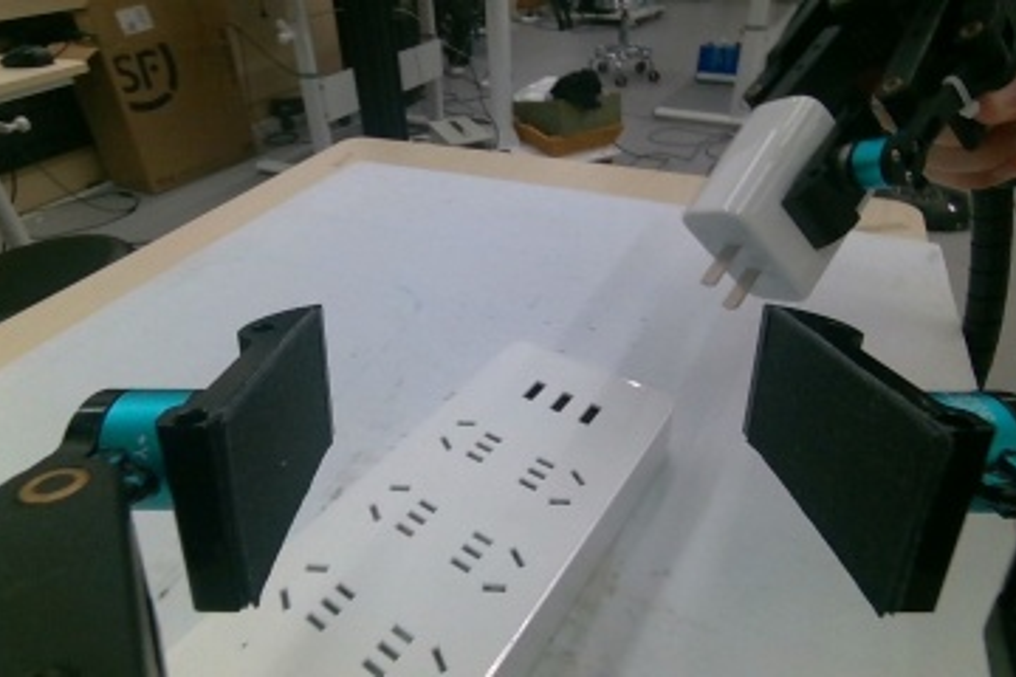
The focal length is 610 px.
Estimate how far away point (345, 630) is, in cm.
18.9
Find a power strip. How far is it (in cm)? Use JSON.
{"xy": [430, 579], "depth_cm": 20.2}
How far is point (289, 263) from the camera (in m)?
0.444
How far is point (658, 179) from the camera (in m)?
0.562
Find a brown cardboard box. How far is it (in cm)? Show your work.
Location: (162, 105)
Edge pixels: (82, 106), (233, 71)
Size in the image = √((233 − 82)² + (106 − 71)²) = 155 px
Real size ≈ 57.4 cm
Distance from the camera = focal length × real size / size in the image = 610 × 57.4 / 155 = 225.9 cm
